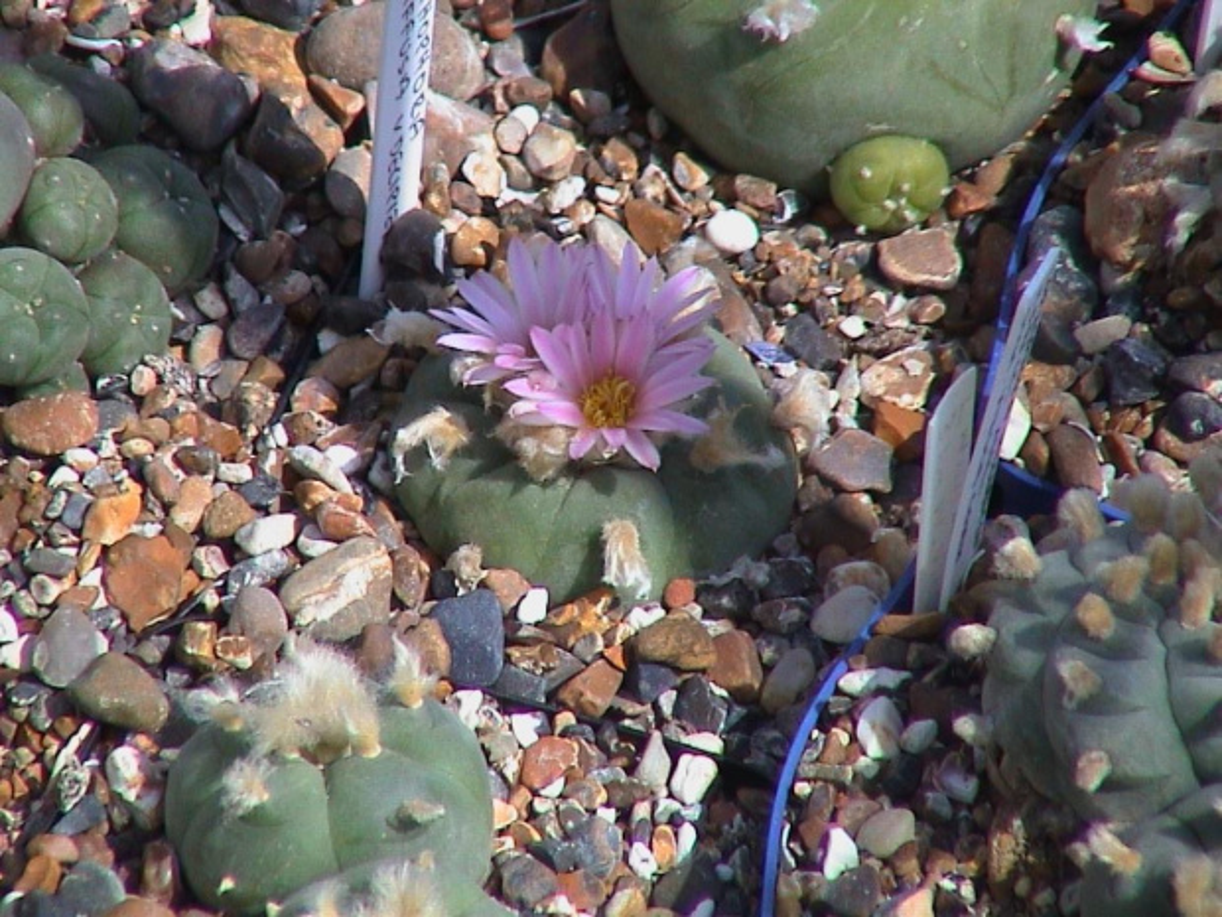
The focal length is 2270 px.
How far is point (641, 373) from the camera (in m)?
0.415
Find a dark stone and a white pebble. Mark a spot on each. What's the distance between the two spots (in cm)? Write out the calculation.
Dark stone: pixel (474, 637), depth ≈ 41.7 cm
White pebble: pixel (872, 681), depth ≈ 40.1 cm
Gap across the image ≈ 7.2 cm
Depth gap = 41.7 − 40.1 = 1.6 cm
Straight-line distance = √(gap across the image² + depth gap²) = √(7.2² + 1.6²) = 7.4 cm
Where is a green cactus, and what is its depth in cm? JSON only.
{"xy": [594, 497], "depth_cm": 41.6}
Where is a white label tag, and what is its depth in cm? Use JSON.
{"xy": [994, 430], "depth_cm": 38.3}
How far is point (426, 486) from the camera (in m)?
0.428
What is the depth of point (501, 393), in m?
0.419
